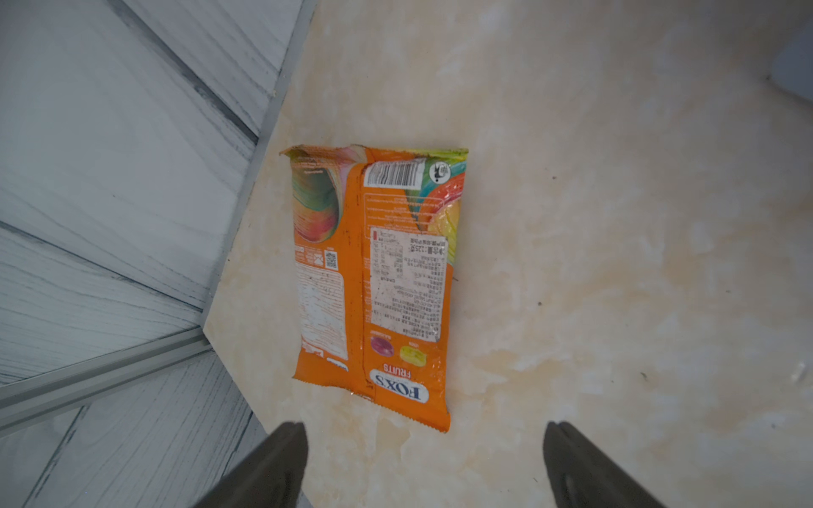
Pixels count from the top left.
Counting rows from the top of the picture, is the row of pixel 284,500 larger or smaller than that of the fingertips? The row number is larger for pixel 284,500.
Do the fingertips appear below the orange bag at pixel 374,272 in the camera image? Yes.
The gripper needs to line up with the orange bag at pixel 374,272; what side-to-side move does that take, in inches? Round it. To be in line with the orange bag at pixel 374,272, the fingertips should slide 1in to the left.
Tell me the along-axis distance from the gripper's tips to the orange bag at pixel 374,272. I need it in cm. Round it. Along the gripper's pointing direction, the orange bag at pixel 374,272 lies ahead of the fingertips by 9cm.
